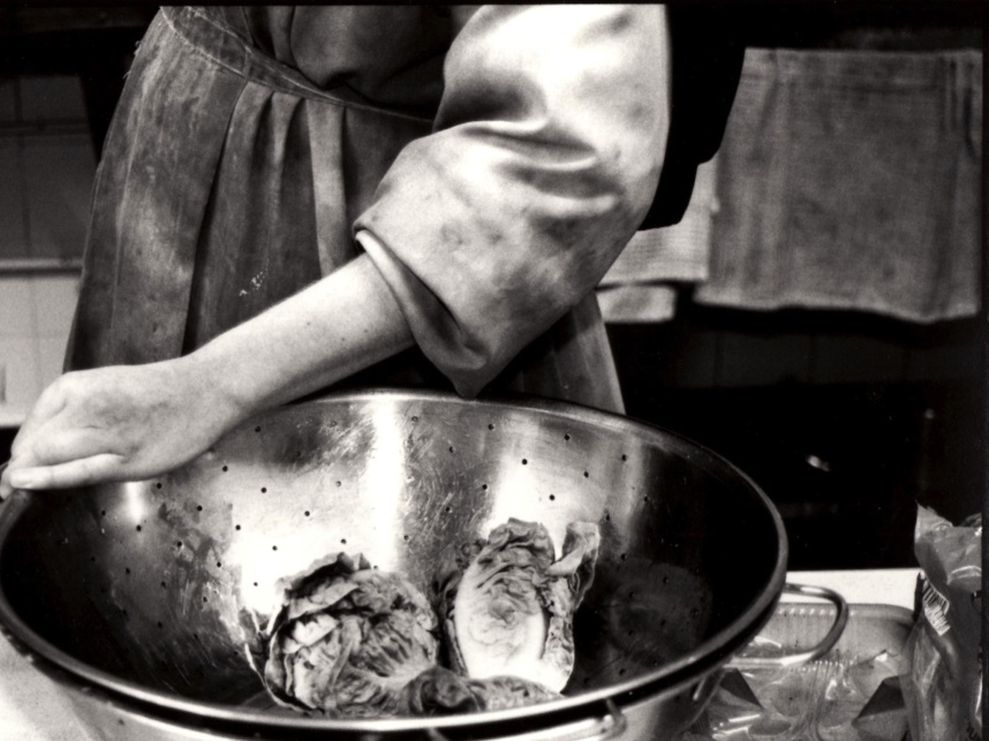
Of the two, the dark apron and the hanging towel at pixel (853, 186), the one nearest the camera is the dark apron.
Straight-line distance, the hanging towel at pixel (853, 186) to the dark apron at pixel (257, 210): 1.01 meters.
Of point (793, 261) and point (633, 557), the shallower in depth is point (633, 557).
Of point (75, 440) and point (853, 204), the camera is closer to point (75, 440).
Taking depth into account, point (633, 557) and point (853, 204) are 1.06 meters apart.
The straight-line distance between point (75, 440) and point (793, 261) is 1.27 meters.
